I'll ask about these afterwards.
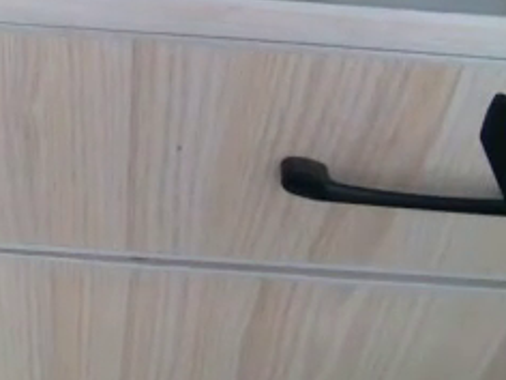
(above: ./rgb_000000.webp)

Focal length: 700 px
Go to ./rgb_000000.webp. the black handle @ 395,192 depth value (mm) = 322
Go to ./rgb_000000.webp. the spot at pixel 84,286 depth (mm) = 362
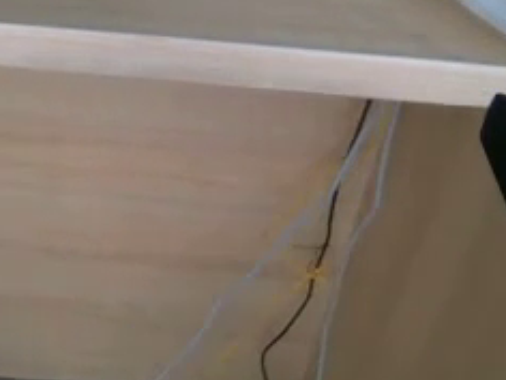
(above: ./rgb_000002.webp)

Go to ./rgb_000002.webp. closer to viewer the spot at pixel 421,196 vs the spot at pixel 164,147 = spot at pixel 421,196
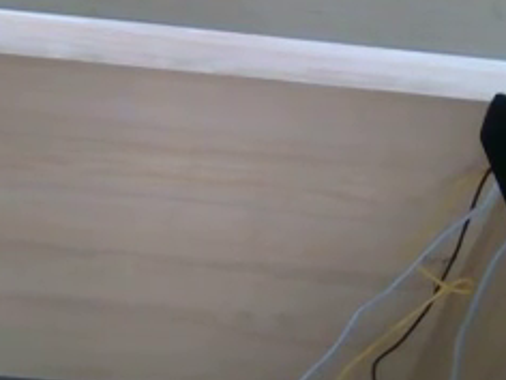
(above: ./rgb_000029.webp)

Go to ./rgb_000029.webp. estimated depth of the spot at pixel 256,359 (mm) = 1121
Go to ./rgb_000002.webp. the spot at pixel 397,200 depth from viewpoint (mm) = 779
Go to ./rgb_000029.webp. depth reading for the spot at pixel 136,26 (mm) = 234
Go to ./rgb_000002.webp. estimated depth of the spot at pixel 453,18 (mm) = 283
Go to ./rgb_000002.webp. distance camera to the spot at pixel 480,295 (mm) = 609
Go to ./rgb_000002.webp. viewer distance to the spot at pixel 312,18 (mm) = 267
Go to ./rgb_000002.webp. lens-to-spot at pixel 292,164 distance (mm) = 867
